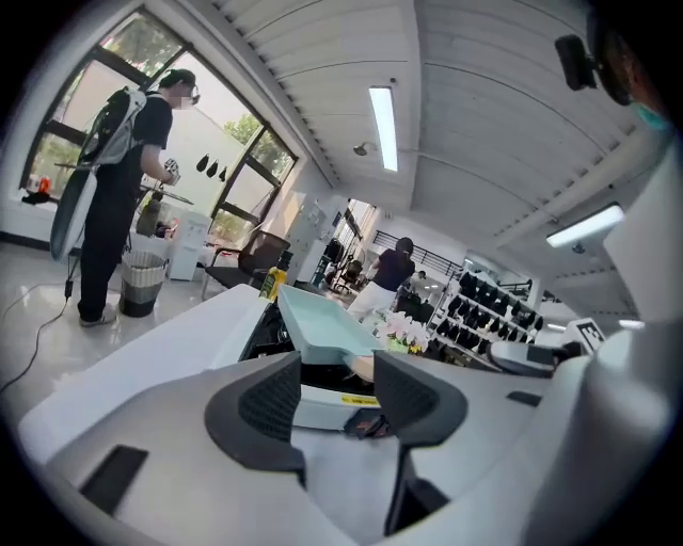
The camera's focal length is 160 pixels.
Question: Can you tell how far the point at column 288, row 219 is from the camera?
Answer: approximately 2.67 m

Question: Is the point at column 268, row 198 farther from the camera than the yellow sticker seen at column 359, row 400, or is it the other way around?
Answer: the point at column 268, row 198

Question: What is the distance between the point at column 269, row 194 and the point at column 459, row 324, measured point to point?
Answer: approximately 4.10 m

